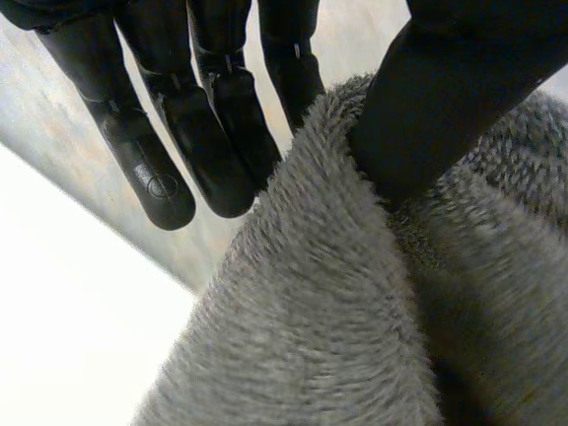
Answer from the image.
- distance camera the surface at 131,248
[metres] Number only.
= 0.556
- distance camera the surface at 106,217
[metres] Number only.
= 0.564
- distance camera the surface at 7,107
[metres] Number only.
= 0.590
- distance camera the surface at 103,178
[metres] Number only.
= 0.565
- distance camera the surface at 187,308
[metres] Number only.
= 0.518
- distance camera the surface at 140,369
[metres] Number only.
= 0.426
